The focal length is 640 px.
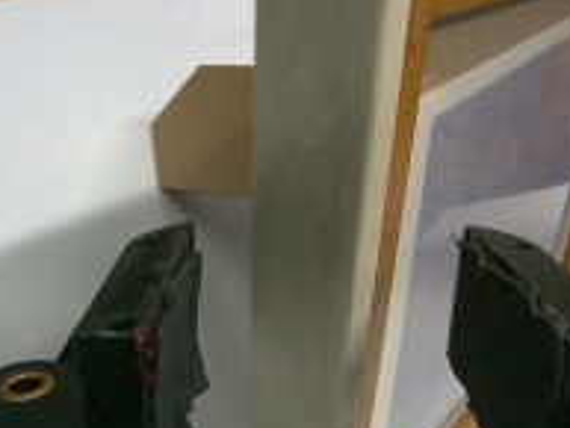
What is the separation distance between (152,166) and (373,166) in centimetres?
23.3

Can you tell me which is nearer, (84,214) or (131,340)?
(131,340)

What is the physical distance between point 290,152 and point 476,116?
0.068 metres

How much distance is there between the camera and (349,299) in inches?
3.43

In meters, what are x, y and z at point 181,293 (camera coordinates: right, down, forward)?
(-0.015, 0.011, 0.090)

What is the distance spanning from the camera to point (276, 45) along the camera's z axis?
8.4cm

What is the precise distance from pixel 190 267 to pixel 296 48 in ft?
0.118

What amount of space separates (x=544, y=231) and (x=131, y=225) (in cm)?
16.2

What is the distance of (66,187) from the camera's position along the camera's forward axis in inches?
10.71

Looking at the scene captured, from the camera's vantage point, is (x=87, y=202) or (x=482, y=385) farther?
(x=87, y=202)

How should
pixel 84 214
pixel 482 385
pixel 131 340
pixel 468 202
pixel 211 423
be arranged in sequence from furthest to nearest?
pixel 84 214 > pixel 211 423 > pixel 468 202 > pixel 482 385 > pixel 131 340

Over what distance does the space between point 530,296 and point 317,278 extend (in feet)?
0.093

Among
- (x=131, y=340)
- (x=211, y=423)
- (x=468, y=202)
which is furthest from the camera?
(x=211, y=423)

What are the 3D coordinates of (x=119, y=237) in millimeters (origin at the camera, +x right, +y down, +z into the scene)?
(-68, 10, 263)

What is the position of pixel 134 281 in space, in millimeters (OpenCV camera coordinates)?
(-20, 9, 86)

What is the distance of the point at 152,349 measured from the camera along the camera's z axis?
0.243ft

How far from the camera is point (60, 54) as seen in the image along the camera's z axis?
0.337 metres

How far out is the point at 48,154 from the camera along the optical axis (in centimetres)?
28.1

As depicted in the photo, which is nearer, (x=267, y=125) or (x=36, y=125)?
(x=267, y=125)

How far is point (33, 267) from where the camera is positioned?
0.237 m

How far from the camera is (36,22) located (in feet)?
1.153

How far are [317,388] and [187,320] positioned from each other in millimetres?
22

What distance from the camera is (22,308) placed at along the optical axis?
0.730 ft
